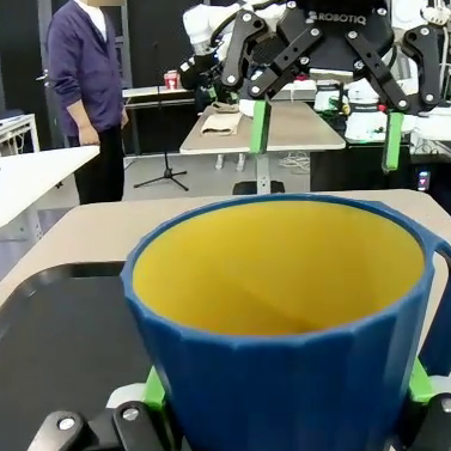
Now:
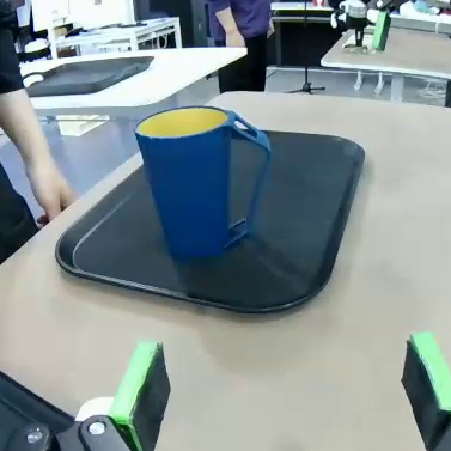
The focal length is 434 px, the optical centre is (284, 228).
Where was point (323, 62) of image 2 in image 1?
[183, 150]
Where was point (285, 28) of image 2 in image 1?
[140, 114]
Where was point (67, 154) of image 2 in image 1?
out of view
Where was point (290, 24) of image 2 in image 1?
[144, 110]
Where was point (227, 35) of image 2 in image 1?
[80, 130]
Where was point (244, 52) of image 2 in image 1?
[96, 150]
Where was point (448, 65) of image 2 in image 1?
[314, 136]
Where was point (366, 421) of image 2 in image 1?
out of view
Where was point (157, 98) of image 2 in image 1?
[4, 221]
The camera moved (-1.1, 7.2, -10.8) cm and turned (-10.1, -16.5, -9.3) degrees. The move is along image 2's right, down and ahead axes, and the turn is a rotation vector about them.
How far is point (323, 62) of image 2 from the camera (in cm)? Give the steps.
In image 1: (183, 150)
Lens distortion: too large to triangulate
Estimated depth ~ 157.4 cm
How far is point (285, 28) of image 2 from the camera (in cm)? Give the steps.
In image 1: (140, 114)
Lens distortion: too large to triangulate
Estimated depth ~ 435.3 cm
